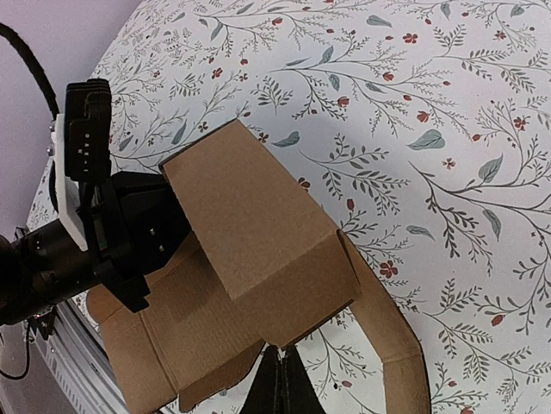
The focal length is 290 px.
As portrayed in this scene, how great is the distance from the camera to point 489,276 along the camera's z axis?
18.3cm

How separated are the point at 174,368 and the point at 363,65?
13.17 inches

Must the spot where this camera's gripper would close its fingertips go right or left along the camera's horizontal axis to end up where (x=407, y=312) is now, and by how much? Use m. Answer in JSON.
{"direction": "right", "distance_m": 0.100}

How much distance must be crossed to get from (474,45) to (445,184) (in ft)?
0.538

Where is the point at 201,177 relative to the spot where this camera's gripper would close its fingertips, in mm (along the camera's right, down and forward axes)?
(-45, -69, 72)

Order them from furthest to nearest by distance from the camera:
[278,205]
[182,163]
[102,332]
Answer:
[102,332] → [182,163] → [278,205]

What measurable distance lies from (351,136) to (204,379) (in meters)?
0.241

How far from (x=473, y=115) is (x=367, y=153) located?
10.9 cm

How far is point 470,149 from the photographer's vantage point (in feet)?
0.691

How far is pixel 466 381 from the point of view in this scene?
168 millimetres

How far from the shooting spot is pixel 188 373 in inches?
8.05

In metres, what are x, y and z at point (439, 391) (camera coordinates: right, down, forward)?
(0.128, 0.146, 0.174)

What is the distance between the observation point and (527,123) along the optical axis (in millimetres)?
192

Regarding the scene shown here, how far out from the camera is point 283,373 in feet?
0.240

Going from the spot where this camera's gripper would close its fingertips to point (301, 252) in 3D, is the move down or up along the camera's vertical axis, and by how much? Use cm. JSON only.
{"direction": "up", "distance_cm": 3.2}

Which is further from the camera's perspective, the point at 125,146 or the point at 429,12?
the point at 125,146

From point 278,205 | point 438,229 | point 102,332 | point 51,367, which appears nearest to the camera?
point 278,205

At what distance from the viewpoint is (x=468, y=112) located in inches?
8.55

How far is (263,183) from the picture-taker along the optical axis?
0.154 meters

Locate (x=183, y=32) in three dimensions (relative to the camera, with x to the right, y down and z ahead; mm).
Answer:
(-151, -282, 407)

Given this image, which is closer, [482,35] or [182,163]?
[182,163]

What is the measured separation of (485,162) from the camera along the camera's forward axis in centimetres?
20.3

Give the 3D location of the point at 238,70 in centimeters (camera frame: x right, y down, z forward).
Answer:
(-4.6, -16.4, 33.1)

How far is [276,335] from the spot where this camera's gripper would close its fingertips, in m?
0.043

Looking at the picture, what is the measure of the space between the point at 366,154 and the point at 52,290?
0.268 metres

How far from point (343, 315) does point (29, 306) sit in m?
0.240

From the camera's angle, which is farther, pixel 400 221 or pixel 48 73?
pixel 48 73
